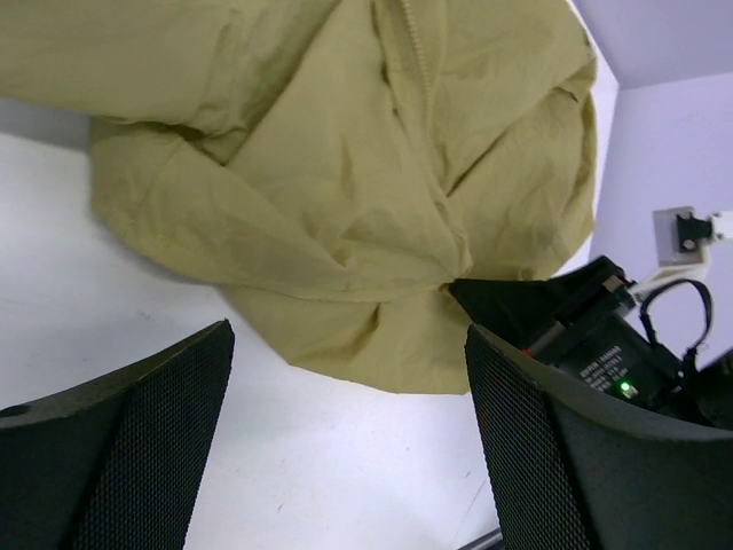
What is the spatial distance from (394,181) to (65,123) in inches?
7.34

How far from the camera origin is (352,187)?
0.912 feet

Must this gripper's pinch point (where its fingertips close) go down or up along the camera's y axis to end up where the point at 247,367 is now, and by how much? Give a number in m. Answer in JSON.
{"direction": "down", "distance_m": 0.040}

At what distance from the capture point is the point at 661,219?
286mm

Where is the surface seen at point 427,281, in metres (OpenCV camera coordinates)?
(0.049, 0.003, 0.350)

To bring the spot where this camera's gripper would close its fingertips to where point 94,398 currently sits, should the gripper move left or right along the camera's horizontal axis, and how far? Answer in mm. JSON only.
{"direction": "left", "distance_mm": 44}

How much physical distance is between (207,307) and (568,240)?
37.5 centimetres

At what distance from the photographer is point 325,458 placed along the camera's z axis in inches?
13.69

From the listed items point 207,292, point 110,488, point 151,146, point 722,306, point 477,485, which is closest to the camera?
point 110,488

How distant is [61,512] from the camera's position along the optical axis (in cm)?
6.8

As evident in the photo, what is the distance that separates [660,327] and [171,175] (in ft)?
2.38

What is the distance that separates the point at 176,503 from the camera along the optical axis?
4.23 inches

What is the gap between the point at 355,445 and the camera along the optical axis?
0.37m

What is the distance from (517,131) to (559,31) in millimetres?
80

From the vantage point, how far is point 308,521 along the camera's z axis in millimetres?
343

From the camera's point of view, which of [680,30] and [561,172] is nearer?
[561,172]

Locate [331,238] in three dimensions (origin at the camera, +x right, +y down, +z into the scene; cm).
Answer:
(-2.0, -2.4, 27.2)

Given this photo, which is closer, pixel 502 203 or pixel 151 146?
pixel 151 146

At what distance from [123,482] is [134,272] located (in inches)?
6.72

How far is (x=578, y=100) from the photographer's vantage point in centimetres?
41.9

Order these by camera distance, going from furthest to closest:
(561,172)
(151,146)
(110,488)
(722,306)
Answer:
(722,306) > (561,172) > (151,146) > (110,488)

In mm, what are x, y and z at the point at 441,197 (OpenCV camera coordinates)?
(56, -58, 327)

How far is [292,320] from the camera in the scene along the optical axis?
0.947ft

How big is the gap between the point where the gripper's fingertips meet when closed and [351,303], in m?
0.16

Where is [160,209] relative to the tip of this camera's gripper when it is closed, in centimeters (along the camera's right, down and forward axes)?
(-8.1, -4.7, 4.1)

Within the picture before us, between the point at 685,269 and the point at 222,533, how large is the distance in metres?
0.34

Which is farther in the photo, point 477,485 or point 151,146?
point 477,485
